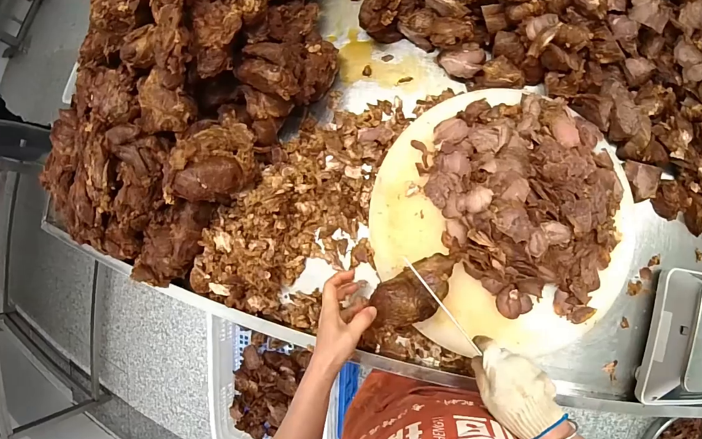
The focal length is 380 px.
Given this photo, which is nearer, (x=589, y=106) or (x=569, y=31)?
(x=569, y=31)

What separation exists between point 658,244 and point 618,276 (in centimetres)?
11.7

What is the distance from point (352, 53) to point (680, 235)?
696 mm

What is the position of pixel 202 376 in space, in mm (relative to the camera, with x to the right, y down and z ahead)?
(-733, 729, 1605)

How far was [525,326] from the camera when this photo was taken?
52.0 centimetres

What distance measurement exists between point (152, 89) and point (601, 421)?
72.21 inches

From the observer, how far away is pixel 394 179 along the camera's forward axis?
1.926 ft

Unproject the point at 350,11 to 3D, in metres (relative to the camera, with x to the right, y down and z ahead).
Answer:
(-0.013, -0.408, 0.667)

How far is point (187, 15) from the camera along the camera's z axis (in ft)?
1.49

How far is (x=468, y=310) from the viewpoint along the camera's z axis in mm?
550

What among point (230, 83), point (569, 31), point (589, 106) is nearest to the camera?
point (569, 31)

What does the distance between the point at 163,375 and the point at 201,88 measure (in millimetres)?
1629

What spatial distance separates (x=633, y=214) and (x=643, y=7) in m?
0.35

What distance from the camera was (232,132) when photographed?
57.2cm

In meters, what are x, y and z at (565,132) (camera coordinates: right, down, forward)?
(0.312, -0.132, 0.483)

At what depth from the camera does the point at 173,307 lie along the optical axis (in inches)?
64.36

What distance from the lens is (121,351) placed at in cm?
173.1

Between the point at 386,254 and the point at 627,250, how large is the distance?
39.9 centimetres

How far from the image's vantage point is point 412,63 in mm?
631

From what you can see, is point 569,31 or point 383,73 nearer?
point 569,31

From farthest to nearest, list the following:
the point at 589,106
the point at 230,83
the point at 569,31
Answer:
the point at 230,83 > the point at 589,106 > the point at 569,31

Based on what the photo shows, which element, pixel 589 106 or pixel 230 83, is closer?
pixel 589 106

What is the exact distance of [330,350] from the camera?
0.45 metres
